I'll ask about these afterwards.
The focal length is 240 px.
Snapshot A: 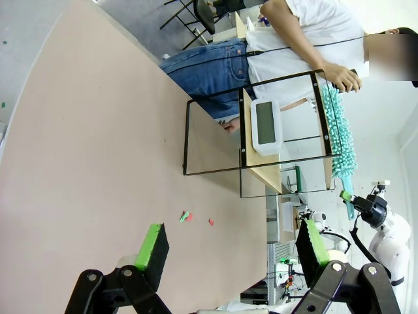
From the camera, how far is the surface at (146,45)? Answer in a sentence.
Along the camera's viewing axis, the surface at (146,45) is 154.5 cm out.
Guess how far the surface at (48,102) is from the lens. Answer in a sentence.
Measured from the camera, the surface at (48,102) is 27.3 cm away.
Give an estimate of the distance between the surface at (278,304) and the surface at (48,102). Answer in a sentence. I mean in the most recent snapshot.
Measured in 3D, the distance from the surface at (278,304) to the surface at (48,102) is 246.1 cm.
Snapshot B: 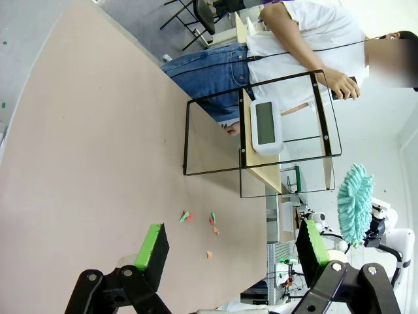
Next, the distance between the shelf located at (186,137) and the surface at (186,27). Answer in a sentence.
distance from the shelf located at (186,137) to the surface at (186,27) is roughly 197.0 cm
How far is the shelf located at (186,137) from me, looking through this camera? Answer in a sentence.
The z-distance from the camera to the shelf located at (186,137) is 59.9 cm.
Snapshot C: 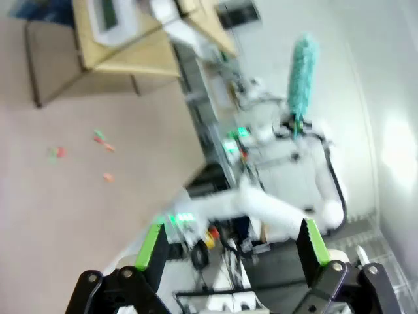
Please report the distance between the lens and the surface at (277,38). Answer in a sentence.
The range from the camera to the surface at (277,38) is 319.8 cm.
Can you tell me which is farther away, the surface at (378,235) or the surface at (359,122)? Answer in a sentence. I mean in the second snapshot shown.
Comparing the surface at (378,235) with the surface at (359,122), the object at greater depth is the surface at (359,122).
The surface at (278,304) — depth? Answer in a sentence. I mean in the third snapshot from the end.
Measured from the camera, the surface at (278,304) is 198.3 cm away.
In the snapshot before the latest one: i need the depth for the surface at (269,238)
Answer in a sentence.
As far as I can tell, the surface at (269,238) is 206.1 cm from the camera.
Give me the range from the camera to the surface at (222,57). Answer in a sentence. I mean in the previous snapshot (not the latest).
The z-distance from the camera to the surface at (222,57) is 74.0 cm.
